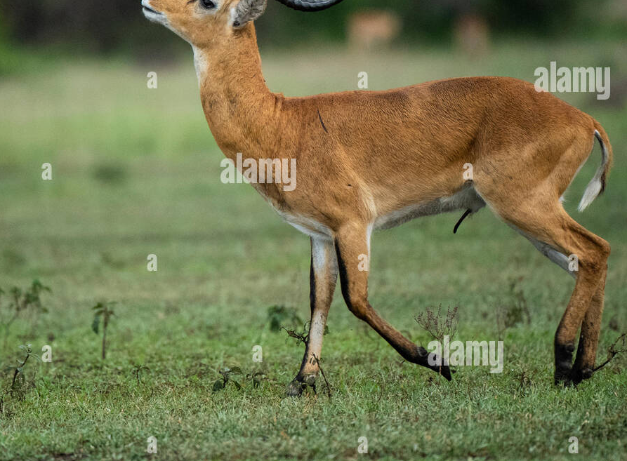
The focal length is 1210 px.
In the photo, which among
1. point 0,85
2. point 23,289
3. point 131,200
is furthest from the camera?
point 0,85

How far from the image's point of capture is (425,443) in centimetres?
607

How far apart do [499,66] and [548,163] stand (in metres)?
18.2

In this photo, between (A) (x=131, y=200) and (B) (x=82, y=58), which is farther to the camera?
(B) (x=82, y=58)

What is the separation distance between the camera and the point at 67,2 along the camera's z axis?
34.3 metres

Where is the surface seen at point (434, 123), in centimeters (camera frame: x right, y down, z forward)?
(70, -62, 704)

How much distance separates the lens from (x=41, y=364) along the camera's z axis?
8219 millimetres

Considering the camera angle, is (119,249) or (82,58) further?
(82,58)

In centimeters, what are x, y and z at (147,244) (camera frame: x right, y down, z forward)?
(-184, 16, 1339)

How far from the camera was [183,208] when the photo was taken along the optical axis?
51.0ft

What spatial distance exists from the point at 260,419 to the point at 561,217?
2.04 m

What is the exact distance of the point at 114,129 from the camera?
847 inches

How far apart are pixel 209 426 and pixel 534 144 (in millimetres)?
2398

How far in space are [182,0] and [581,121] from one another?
7.90ft

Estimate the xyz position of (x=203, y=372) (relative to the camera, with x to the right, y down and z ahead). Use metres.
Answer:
(-0.71, 0.92, 7.82)

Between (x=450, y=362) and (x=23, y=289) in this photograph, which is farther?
(x=23, y=289)

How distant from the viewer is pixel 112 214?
1541cm

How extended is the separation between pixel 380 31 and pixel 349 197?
24.6 metres

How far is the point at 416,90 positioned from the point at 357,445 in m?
2.25

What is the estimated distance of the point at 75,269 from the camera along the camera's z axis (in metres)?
12.0

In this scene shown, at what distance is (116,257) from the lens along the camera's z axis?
12.6 m

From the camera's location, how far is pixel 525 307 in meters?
9.04

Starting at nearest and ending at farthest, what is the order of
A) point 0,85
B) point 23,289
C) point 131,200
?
point 23,289
point 131,200
point 0,85
